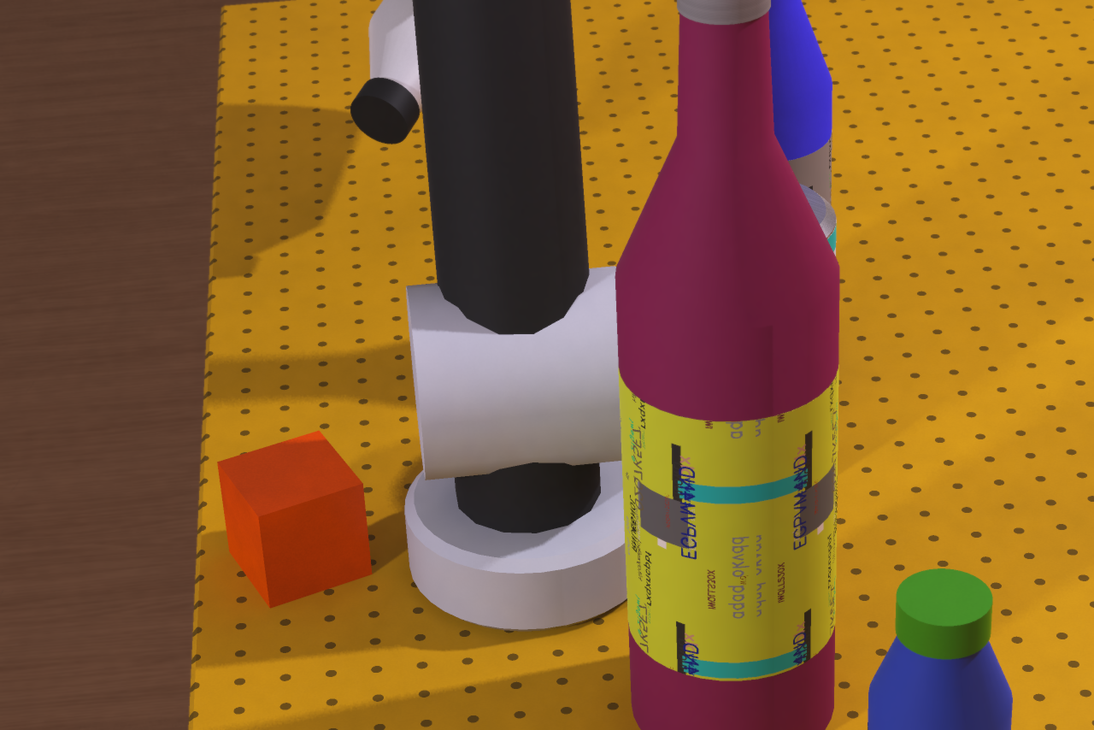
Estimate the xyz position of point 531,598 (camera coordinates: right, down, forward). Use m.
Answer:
(-0.006, 0.090, 1.027)

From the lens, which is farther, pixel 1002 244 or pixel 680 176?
pixel 1002 244

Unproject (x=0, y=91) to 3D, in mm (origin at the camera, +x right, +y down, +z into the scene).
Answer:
(-740, -370, 3599)

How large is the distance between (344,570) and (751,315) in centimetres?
26.9

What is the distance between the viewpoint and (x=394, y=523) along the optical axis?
3.630 ft

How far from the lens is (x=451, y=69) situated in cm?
96.9

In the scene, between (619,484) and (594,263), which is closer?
(619,484)

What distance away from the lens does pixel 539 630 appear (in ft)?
3.409

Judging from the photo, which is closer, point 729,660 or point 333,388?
point 729,660

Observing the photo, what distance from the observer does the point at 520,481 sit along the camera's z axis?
102.3 cm

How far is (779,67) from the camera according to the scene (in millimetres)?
1101

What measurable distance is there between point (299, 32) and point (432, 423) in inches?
22.90

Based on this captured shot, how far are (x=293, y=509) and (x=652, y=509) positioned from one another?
0.183m

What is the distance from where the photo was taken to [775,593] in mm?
927

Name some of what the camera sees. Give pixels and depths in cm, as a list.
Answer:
- cube (295, 518): 104.5 cm

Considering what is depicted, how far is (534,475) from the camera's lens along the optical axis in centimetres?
102.1

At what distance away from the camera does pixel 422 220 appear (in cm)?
132.8

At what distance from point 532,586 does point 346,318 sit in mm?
266
